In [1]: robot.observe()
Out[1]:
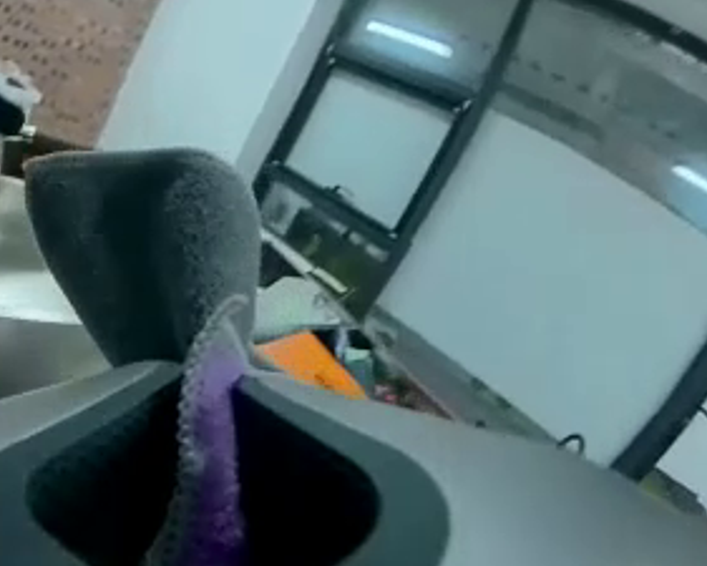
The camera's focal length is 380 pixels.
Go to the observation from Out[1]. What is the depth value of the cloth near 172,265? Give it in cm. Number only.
8
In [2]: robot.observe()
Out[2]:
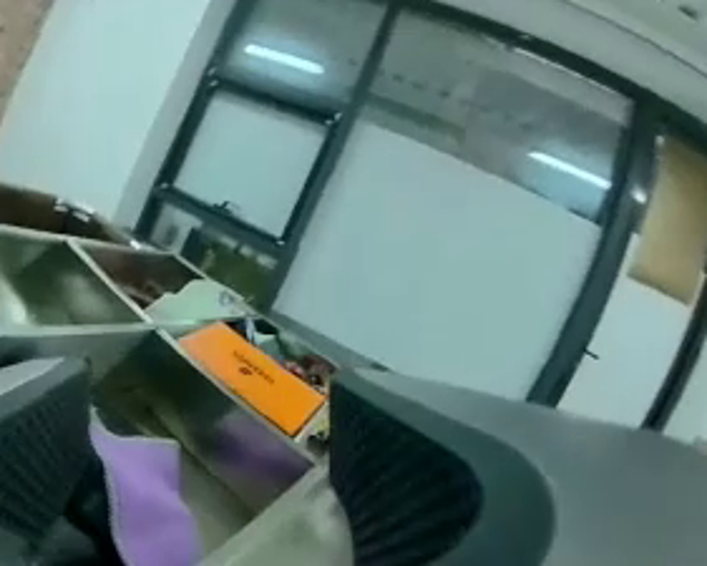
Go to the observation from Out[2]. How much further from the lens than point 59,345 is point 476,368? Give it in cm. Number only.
206
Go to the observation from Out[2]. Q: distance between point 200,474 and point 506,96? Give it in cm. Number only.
240
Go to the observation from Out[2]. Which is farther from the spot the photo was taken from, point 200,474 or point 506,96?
point 506,96
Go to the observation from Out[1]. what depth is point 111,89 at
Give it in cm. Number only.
221
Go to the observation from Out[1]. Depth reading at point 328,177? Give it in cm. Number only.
222
